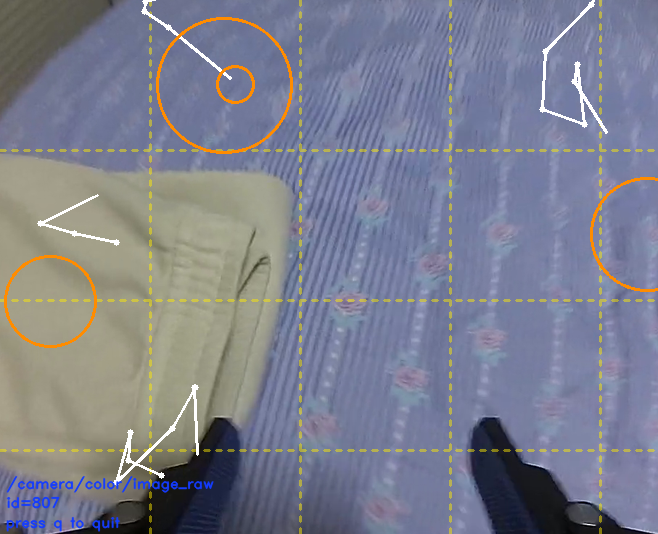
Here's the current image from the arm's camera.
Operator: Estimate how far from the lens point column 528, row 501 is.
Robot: 7.2 cm
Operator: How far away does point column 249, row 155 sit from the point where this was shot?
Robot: 39.2 cm
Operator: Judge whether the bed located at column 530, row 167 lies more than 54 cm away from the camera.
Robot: Nope
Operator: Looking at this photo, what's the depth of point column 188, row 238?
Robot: 28.4 cm
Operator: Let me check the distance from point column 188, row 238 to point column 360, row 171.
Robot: 16.6 cm
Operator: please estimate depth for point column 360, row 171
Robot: 38.2 cm
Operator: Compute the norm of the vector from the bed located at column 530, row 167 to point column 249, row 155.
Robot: 26.0 cm
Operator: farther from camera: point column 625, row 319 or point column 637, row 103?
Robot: Point column 637, row 103
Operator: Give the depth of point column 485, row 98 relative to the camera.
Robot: 43.5 cm
